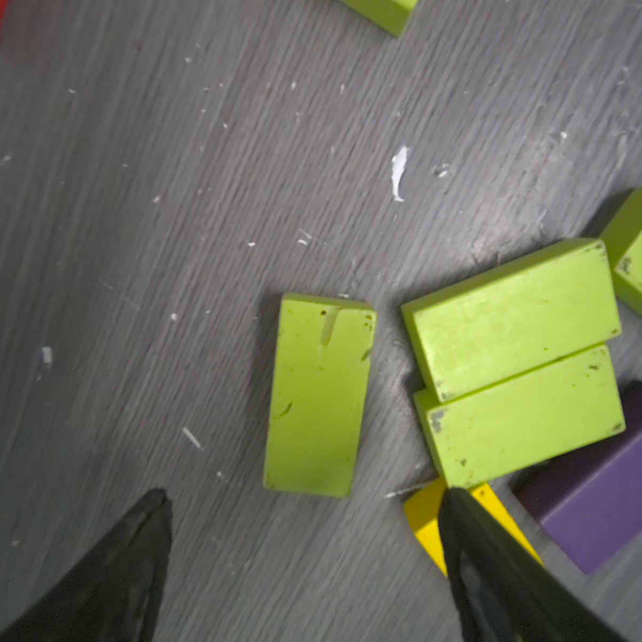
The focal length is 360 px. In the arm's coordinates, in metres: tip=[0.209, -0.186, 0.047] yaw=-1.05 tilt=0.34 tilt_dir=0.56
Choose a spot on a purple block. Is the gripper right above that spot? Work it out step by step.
Purple block: at (626, 476)
Going straight down, the gripper lands at: (301, 467)
Gap right in the image ≈ 0.108 m
Gap up in the image ≈ -0.005 m
Image right, in the arm's axes = (cos(yaw), sin(yaw)) = (cos(-1.05), sin(-1.05)) = (0.498, -0.867)
Image up, in the arm's axes = (-sin(yaw), cos(yaw)) = (0.867, 0.498)
Move = gap right * image right + gap up * image up = 0.108 * (0.498, -0.867) + (-0.005) * (0.867, 0.498) = (0.049, -0.096) m
New position = tip + move = (0.209, -0.186) + (0.049, -0.096) = (0.258, -0.282) m
Length of the move = sqrt(0.049^2 + (-0.096)^2) = 0.108 m
Lined up (within 0.02 m)? 0.108 >= 0.02, so no
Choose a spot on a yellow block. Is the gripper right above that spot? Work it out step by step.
Yellow block: at (425, 521)
Going straight down, the gripper lands at: (301, 467)
Gap right in the image ≈ 0.043 m
Gap up in the image ≈ -0.020 m
Image right, in the arm's axes = (cos(yaw), sin(yaw)) = (cos(-1.05), sin(-1.05)) = (0.498, -0.867)
Image up, in the arm's axes = (-sin(yaw), cos(yaw)) = (0.867, 0.498)
Move = gap right * image right + gap up * image up = 0.043 * (0.498, -0.867) + (-0.020) * (0.867, 0.498) = (0.004, -0.047) m
New position = tip + move = (0.209, -0.186) + (0.004, -0.047) = (0.213, -0.233) m
Length of the move = sqrt(0.004^2 + (-0.047)^2) = 0.047 m
Lined up (within 0.02 m)? 0.047 >= 0.02, so no
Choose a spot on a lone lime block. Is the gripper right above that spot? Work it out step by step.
Lone lime block: at (319, 395)
Going straight down, the gripper lands at: (301, 467)
Gap right in the image ≈ 0.006 m
Gap up in the image ≈ 0.023 m
Image right, in the arm's axes = (cos(yaw), sin(yaw)) = (cos(-1.05), sin(-1.05)) = (0.498, -0.867)
Image up, in the arm's axes = (-sin(yaw), cos(yaw)) = (0.867, 0.498)
Move = gap right * image right + gap up * image up = 0.006 * (0.498, -0.867) + 0.023 * (0.867, 0.498) = (0.023, 0.006) m
New position = tip + move = (0.209, -0.186) + (0.023, 0.006) = (0.232, -0.180) m
Length of the move = sqrt(0.023^2 + 0.006^2) = 0.024 m
Lined up (within 0.02 m)? 0.024 >= 0.02, so no
